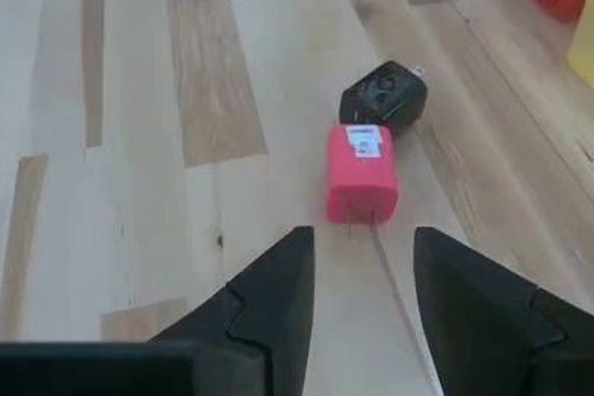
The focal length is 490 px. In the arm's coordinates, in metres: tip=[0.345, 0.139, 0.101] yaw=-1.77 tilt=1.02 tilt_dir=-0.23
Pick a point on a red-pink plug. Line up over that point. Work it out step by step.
Red-pink plug: at (363, 180)
Going straight down, the gripper lands at: (331, 379)
Gap right in the image ≈ 0.014 m
Gap up in the image ≈ 0.078 m
Image right, in the arm's axes = (cos(yaw), sin(yaw)) = (cos(-1.77), sin(-1.77)) = (-0.198, -0.980)
Image up, in the arm's axes = (-sin(yaw), cos(yaw)) = (0.980, -0.198)
Move = gap right * image right + gap up * image up = 0.014 * (-0.198, -0.980) + 0.078 * (0.980, -0.198) = (0.074, -0.029) m
New position = tip + move = (0.345, 0.139) + (0.074, -0.029) = (0.419, 0.110) m
Length of the move = sqrt(0.074^2 + (-0.029)^2) = 0.079 m
Already lined up (within 0.02 m)? 0.079 >= 0.02, so no
